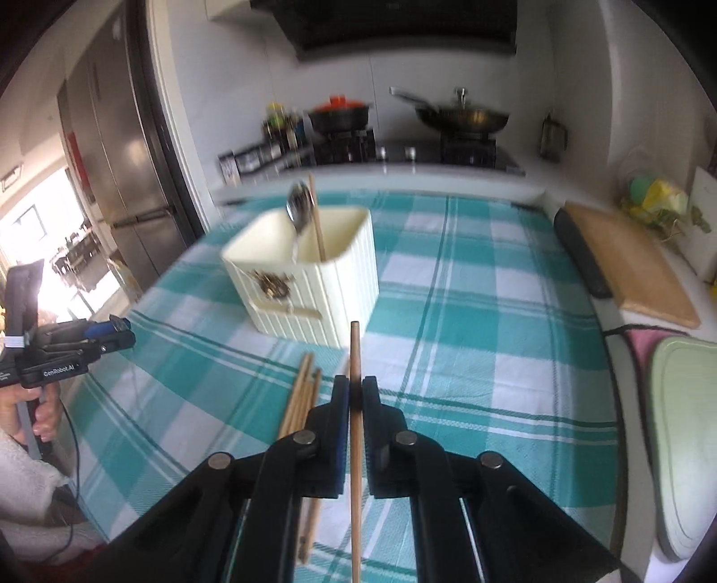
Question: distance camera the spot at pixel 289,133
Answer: Close to 101.3 cm.

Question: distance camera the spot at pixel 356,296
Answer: Close to 29.5 cm.

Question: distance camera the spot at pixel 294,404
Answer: Close to 27.9 cm.

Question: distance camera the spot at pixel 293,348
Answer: Close to 34.0 cm.

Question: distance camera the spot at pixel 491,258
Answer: Close to 41.9 cm.

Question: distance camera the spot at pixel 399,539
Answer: Close to 16.9 cm.

